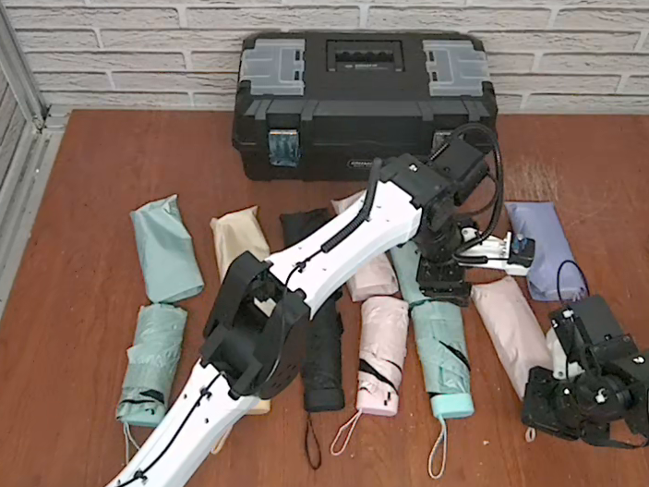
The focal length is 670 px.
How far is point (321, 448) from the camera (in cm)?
85.3
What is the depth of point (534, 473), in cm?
84.1
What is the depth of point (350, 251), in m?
0.669
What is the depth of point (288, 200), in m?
1.087
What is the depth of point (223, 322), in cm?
66.6
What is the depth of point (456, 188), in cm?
78.9
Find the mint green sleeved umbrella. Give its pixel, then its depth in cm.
(441, 354), 90.3 cm
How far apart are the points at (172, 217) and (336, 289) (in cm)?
46.3
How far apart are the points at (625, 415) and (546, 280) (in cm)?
35.6
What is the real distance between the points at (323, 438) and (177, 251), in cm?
35.3
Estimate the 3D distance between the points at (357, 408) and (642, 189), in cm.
62.2
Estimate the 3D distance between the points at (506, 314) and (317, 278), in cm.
40.6
